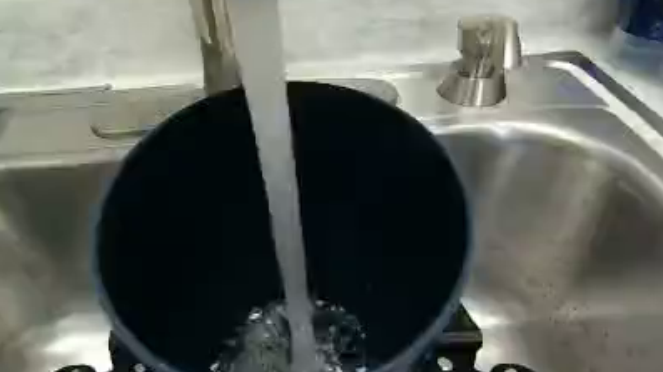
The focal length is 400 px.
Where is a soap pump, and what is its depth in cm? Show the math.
Pixel: (480, 64)
Opposite edges: (470, 105), (498, 15)
Apparent size = √((498 - 470)² + (105 - 15)²) = 94 px
True size ≈ 6.5 cm
Depth = focal length · true size / apparent size = 400 · 6.5 / 94 = 27.7 cm
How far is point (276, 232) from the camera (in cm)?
12.3
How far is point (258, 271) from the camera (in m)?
0.17
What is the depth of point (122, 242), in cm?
10.7
